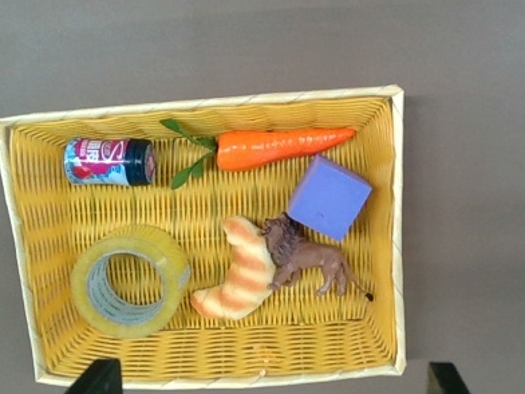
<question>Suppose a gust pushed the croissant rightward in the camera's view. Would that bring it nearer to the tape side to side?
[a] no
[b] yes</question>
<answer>a</answer>
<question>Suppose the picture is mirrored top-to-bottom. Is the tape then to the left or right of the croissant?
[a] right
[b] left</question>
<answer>b</answer>
